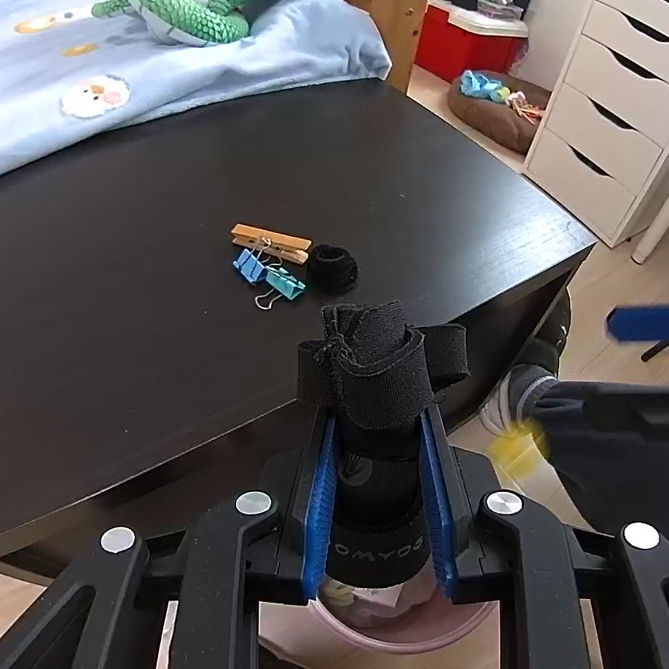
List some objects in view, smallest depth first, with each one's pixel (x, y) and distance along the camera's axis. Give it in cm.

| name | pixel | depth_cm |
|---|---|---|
| black hair tie | [332, 270] | 30.8 |
| blue binder clip | [248, 265] | 30.9 |
| wooden clothespin | [286, 247] | 32.1 |
| pink trash bin | [437, 623] | 38.3 |
| brown pet bed | [500, 123] | 129.4 |

